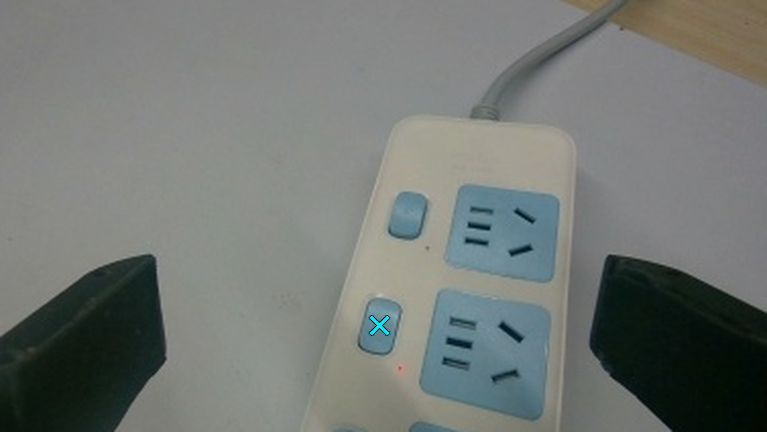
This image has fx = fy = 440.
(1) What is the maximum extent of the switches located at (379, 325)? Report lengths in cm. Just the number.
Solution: 1.8
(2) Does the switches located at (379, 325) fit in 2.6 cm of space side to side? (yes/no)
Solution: Yes
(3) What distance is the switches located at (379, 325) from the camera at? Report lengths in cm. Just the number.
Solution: 14.1
